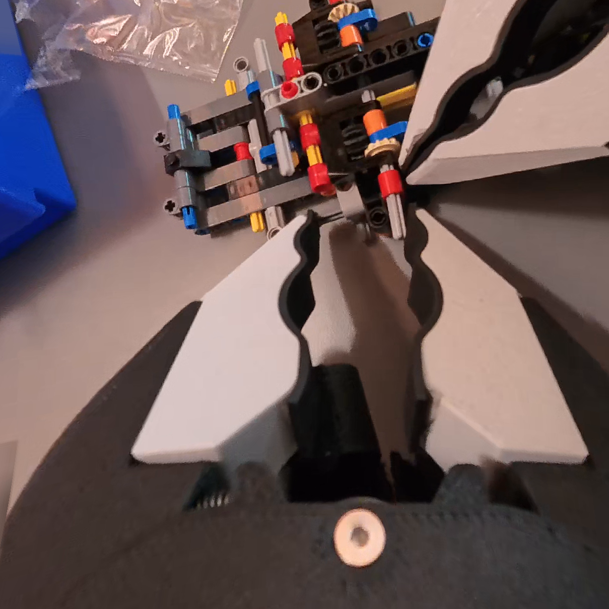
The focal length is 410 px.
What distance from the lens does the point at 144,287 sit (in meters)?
0.19

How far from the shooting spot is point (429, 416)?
0.231ft

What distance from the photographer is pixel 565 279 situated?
0.413ft

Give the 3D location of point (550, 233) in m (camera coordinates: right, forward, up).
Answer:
(0.087, 0.129, 0.025)

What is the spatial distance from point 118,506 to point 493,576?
0.05 m

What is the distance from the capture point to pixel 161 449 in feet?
0.23

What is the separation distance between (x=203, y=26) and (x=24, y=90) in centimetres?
9.7

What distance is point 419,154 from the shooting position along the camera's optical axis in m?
0.12

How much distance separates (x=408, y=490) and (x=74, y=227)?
18.8 centimetres

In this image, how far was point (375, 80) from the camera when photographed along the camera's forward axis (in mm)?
134

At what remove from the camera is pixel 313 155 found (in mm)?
140

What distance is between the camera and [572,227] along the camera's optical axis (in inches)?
4.98

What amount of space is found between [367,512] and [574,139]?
0.09m

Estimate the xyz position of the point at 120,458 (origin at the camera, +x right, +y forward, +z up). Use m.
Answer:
(-0.027, 0.070, -0.022)

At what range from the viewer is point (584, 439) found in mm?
61

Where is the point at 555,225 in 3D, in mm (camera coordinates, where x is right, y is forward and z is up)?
(89, 129, 28)
